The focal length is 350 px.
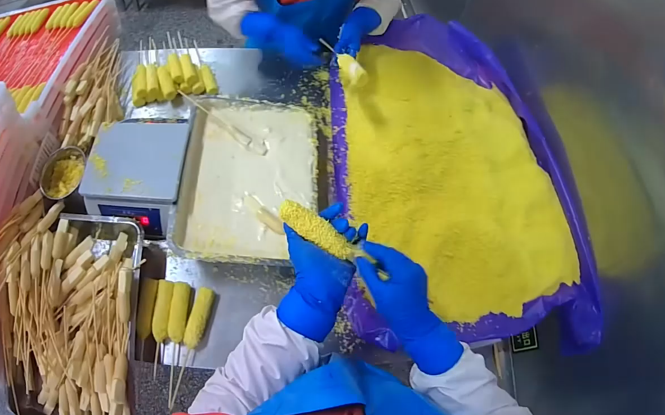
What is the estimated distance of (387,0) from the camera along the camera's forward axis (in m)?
0.82

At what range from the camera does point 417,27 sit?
3.241ft

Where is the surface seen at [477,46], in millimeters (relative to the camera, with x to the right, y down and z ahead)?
(496, -534, 1007)

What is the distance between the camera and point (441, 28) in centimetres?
100.9

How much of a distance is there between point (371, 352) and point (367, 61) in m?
0.76

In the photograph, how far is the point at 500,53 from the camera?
3.655ft

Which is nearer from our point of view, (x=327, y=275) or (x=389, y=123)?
(x=327, y=275)

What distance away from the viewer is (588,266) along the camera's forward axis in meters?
0.68

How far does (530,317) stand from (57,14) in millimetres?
1641

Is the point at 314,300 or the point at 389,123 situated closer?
the point at 314,300

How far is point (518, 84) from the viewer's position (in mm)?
942

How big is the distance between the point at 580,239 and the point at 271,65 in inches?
39.14

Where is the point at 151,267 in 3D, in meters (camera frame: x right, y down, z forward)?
(-0.390, 0.140, 0.675)

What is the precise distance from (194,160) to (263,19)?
37.2 centimetres

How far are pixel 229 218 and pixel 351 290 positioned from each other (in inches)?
10.92

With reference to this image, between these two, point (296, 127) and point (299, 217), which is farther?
point (296, 127)

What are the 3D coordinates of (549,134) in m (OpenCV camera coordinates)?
(0.608, -0.188, 0.819)

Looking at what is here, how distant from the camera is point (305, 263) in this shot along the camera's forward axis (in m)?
0.45

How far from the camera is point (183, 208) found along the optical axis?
646mm

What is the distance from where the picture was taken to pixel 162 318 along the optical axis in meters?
0.60

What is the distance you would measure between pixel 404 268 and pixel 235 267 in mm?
380
